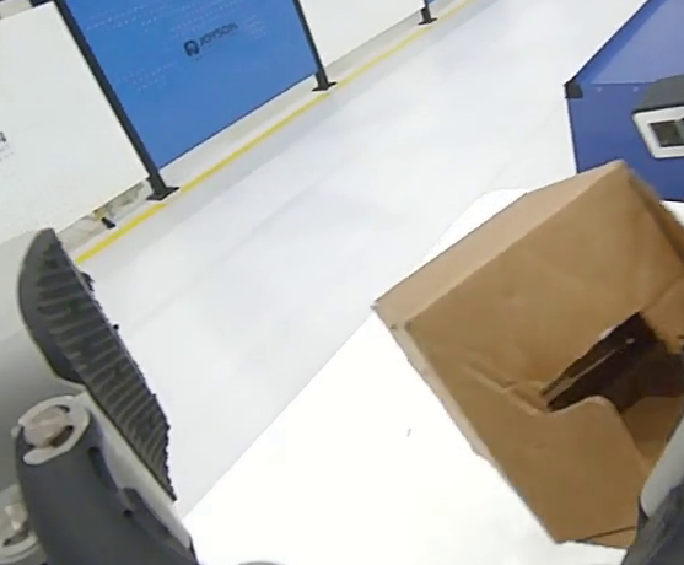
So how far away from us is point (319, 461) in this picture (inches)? about 22.8 inches
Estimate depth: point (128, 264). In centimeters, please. about 268.9 centimeters
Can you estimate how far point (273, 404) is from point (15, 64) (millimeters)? about 2049 millimeters
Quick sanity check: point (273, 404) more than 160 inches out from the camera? nope
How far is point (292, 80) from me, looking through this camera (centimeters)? about 376.5 centimeters
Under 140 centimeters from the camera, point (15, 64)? nope
